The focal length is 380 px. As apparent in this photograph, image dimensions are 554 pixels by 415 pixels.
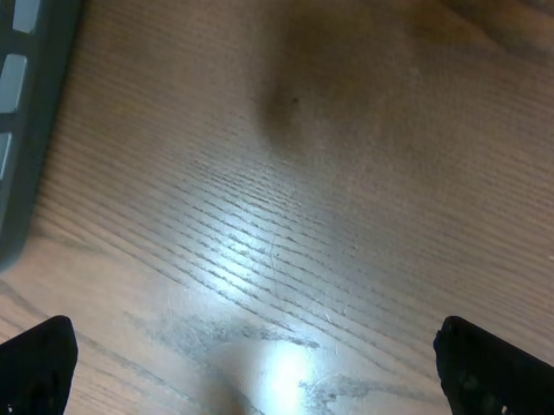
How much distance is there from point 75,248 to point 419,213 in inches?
8.07

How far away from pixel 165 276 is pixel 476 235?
17.7cm

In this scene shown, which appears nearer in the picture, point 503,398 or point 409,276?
point 503,398

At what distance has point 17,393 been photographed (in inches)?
2.96

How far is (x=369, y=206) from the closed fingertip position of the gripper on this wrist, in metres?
0.129

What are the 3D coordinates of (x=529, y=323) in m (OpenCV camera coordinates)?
(0.137, 0.063, 0.212)

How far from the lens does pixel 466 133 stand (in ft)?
0.632

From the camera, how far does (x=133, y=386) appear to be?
9.75 inches

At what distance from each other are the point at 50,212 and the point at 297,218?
153mm

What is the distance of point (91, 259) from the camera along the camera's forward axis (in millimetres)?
228

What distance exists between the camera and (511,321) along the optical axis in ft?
0.697

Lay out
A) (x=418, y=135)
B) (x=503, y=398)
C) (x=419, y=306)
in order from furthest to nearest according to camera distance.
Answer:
(x=419, y=306), (x=418, y=135), (x=503, y=398)

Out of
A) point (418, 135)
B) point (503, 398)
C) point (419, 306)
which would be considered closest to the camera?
point (503, 398)

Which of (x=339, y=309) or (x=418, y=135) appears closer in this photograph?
(x=418, y=135)

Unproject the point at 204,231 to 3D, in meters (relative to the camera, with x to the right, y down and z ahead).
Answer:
(-0.043, 0.014, 0.217)

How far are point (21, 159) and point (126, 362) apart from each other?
14.5cm

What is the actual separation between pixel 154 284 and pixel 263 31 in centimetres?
15.8

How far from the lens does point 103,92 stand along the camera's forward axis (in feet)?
0.669

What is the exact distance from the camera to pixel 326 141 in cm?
20.0

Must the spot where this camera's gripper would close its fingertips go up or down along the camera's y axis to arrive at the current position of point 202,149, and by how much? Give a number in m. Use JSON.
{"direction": "up", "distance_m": 0.066}

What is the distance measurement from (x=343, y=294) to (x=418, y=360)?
5.9cm

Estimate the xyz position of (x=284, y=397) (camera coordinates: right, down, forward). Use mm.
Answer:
(4, 121, 237)

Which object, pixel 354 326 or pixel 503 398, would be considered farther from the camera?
pixel 354 326

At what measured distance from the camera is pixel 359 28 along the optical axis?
18.6cm

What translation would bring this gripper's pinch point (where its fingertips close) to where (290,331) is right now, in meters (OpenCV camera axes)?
(0.015, 0.041, 0.132)

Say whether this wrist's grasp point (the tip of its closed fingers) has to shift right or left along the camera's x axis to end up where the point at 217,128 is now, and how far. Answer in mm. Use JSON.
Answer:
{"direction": "left", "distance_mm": 25}

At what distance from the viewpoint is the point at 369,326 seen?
221 mm
